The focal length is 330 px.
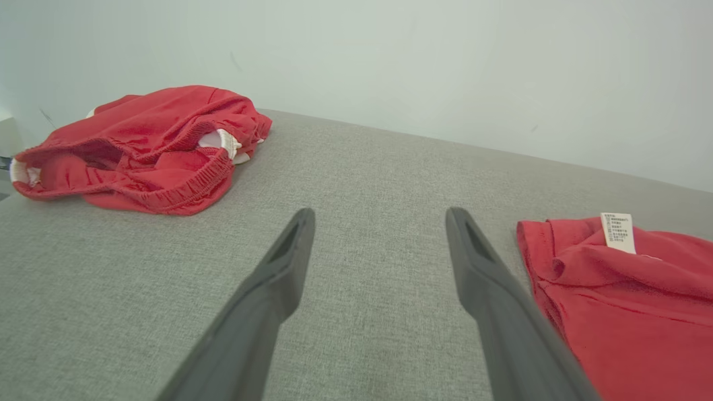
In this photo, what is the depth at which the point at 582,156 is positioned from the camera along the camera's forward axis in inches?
23.79

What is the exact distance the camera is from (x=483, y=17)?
1.707 ft

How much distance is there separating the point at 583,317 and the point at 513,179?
0.183m

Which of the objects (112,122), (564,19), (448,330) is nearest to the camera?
(448,330)

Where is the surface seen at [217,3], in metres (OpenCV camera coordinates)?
(-0.237, -0.340, 0.575)

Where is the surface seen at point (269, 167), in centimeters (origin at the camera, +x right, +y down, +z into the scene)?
(-8.3, -3.2, 32.3)

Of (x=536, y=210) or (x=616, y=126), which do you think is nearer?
(x=536, y=210)

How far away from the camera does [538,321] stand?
6.4 centimetres

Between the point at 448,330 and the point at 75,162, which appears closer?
the point at 448,330

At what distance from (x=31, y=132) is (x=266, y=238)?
0.894 m

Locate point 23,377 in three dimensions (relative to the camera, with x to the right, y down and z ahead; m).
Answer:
(-0.169, 0.089, 0.162)

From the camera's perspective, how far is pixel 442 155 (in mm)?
392

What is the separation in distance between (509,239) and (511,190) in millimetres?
89

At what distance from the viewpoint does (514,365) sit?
0.199 ft

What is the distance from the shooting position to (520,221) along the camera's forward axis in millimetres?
264

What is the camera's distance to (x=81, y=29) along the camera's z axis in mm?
634

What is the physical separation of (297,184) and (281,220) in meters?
0.053

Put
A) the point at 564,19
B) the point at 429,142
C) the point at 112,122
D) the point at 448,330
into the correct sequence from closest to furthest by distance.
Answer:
the point at 448,330, the point at 112,122, the point at 429,142, the point at 564,19

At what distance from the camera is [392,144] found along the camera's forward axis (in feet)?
1.326

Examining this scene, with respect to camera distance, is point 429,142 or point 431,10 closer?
point 429,142

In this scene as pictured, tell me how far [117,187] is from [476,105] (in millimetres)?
552

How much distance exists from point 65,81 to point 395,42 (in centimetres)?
68.6

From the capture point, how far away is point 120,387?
0.529 feet
